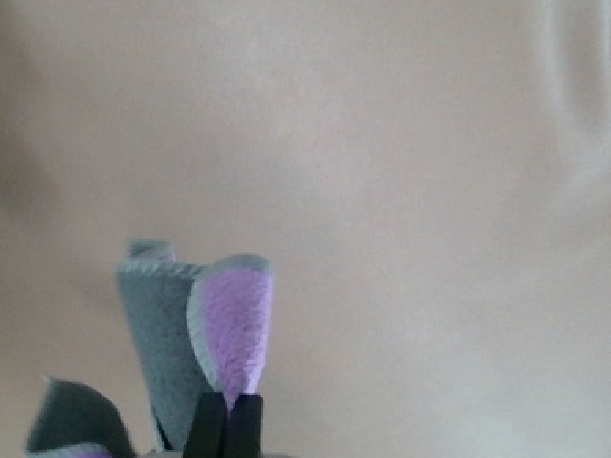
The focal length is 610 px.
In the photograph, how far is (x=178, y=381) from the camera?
0.245 meters

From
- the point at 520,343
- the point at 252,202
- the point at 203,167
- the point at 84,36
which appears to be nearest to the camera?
the point at 84,36

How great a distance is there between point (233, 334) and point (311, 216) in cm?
31.3

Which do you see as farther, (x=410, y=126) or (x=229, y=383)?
(x=410, y=126)

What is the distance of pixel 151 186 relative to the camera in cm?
45.7

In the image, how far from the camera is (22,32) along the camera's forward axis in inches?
14.32

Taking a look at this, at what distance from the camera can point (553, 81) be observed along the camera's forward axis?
20.92 inches

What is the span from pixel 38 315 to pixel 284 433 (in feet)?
1.082

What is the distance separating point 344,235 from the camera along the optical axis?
0.553 meters

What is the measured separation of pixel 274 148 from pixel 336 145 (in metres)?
0.052

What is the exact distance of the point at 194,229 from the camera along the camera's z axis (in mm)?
493

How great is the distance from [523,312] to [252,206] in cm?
38.6

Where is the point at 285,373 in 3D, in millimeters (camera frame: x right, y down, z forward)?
(-21, 151, 639)

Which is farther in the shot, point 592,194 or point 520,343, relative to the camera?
point 520,343

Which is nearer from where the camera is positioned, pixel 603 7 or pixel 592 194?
pixel 603 7

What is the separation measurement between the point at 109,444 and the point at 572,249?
1.822ft

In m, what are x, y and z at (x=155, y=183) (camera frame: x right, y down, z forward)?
(-0.114, -0.035, 0.457)

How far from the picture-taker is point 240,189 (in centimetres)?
48.7

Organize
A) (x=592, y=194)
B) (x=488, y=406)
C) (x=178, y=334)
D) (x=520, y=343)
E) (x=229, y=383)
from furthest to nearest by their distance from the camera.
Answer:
1. (x=488, y=406)
2. (x=520, y=343)
3. (x=592, y=194)
4. (x=178, y=334)
5. (x=229, y=383)

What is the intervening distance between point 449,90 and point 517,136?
0.312ft

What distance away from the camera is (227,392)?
20.2cm

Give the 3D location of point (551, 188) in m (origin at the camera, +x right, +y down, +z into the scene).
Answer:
(0.241, -0.040, 0.612)

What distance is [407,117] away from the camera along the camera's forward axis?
501mm
